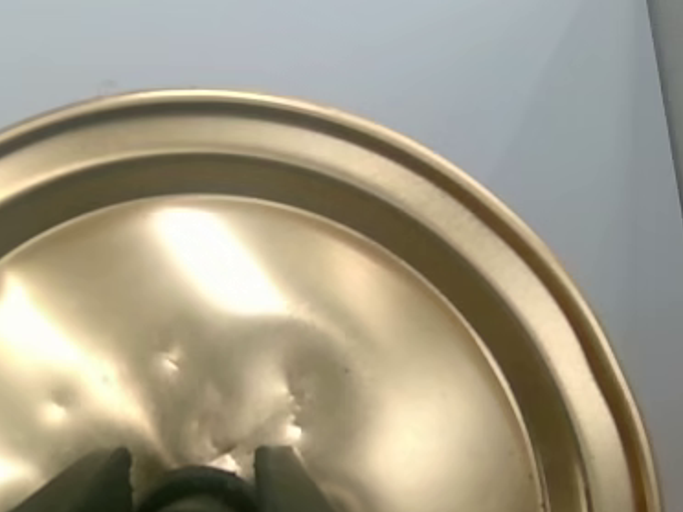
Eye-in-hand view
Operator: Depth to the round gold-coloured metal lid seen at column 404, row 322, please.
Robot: Approximately 0.142 m
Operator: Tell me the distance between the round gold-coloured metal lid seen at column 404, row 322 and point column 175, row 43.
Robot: Approximately 0.385 m
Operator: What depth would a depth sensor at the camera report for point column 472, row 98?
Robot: Approximately 0.607 m
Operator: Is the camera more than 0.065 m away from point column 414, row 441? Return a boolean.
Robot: True
